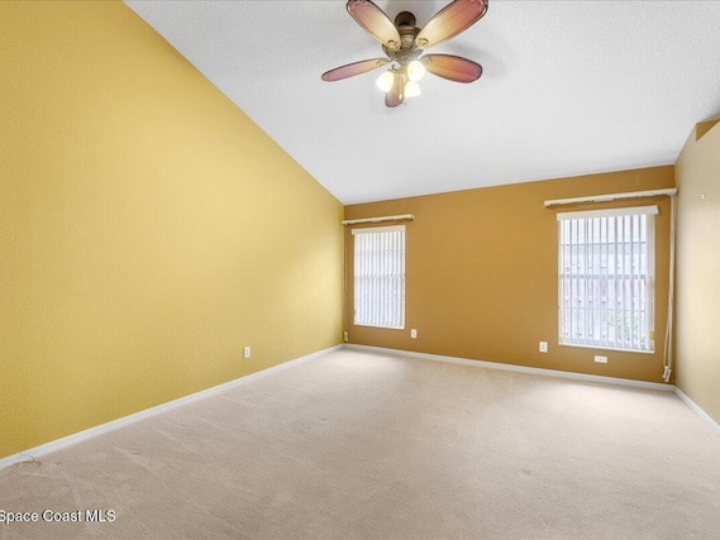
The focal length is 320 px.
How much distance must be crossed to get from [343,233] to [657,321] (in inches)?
160

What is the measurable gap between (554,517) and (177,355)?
3006 millimetres

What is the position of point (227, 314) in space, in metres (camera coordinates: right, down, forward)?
(-1.43, 0.47, 3.42)

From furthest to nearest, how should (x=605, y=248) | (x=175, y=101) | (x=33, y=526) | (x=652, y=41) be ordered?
(x=605, y=248) → (x=175, y=101) → (x=652, y=41) → (x=33, y=526)

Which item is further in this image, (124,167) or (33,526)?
(124,167)

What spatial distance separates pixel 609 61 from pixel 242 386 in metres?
4.30

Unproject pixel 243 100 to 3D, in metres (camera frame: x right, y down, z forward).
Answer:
(-1.25, -1.82, 3.43)

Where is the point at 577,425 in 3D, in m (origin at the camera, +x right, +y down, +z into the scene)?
(1.76, 1.26, 2.70)

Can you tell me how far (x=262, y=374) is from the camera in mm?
3819

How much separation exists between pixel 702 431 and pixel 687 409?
0.53 metres

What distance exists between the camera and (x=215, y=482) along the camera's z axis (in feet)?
6.17

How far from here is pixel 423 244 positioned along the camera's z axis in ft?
15.7

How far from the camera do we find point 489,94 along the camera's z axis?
289 cm

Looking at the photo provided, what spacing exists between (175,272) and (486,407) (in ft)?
10.3

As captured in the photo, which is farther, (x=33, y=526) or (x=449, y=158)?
(x=449, y=158)

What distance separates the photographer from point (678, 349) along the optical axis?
3.40 meters

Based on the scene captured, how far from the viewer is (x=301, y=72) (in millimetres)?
2934

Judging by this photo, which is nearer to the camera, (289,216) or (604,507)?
(604,507)

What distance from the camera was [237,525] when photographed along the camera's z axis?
156 cm

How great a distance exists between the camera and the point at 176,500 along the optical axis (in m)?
1.73

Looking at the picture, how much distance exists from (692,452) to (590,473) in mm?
931

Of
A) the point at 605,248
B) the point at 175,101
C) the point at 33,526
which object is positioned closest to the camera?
the point at 33,526

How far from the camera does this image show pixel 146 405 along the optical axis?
2.71 metres
